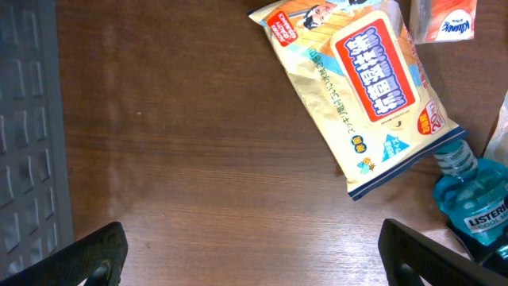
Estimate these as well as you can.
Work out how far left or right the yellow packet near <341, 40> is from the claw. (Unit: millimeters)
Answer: right: 79
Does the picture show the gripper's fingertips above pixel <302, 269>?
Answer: yes
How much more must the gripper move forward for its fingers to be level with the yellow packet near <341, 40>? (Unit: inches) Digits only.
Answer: 7.0
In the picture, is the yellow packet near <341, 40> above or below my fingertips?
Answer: above
